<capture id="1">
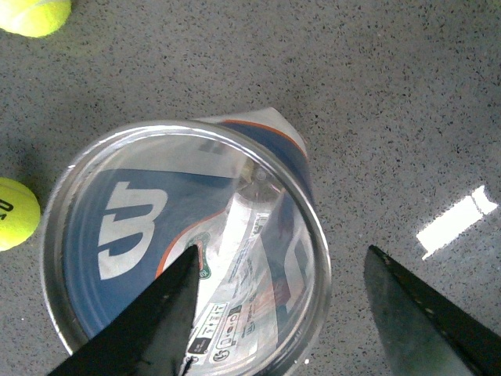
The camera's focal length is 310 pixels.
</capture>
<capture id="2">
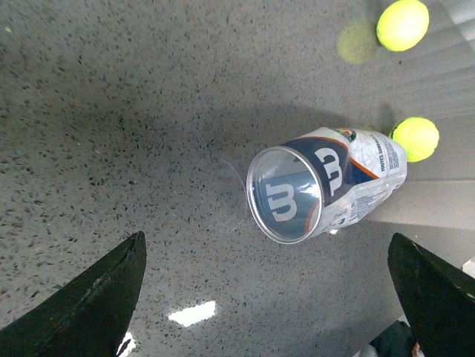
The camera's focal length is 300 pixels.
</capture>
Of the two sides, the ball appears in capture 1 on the left.
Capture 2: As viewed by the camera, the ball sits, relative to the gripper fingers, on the right.
